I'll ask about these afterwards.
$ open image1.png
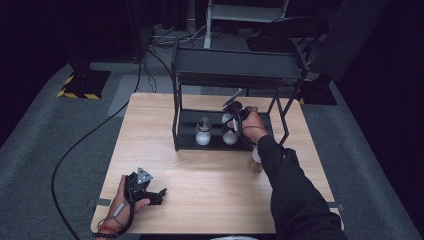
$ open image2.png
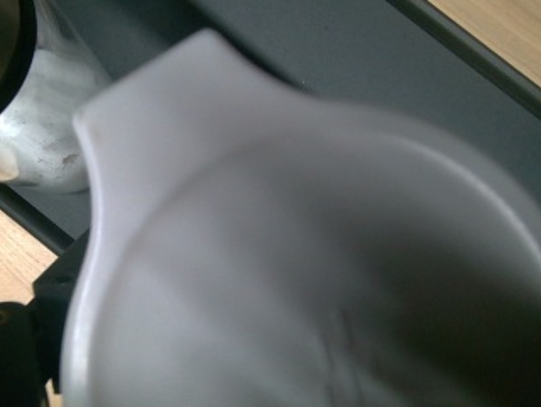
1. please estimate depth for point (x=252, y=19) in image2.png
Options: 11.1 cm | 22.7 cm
22.7 cm
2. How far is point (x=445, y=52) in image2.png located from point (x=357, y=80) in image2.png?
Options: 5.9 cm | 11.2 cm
5.9 cm
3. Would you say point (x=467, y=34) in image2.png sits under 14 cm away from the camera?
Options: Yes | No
No
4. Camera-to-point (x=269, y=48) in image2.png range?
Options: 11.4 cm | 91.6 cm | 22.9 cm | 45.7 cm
22.9 cm
